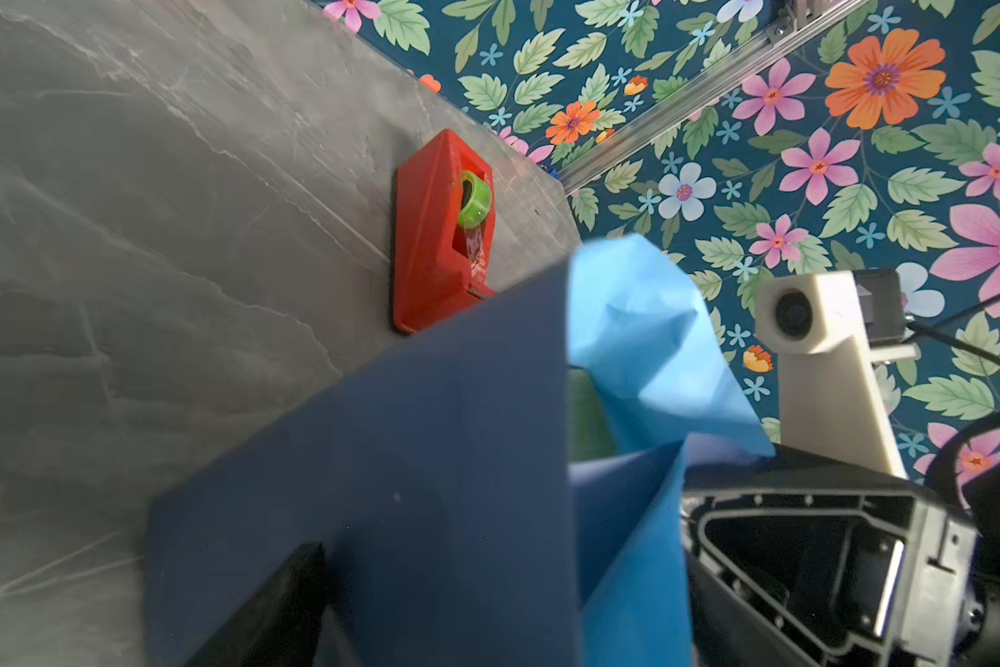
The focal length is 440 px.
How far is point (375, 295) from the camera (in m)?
0.320
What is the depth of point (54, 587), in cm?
14.9
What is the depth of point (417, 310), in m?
0.308
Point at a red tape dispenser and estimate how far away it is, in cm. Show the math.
Location: (444, 205)
Edge pixels: (395, 230), (493, 232)
Apparent span = sqrt((493 - 395)^2 + (232 - 230)^2) = 98 px
Actual span: about 7.7 cm
Distance from the camera = focal length * actual span / apparent span = 440 * 7.7 / 98 = 34.6 cm
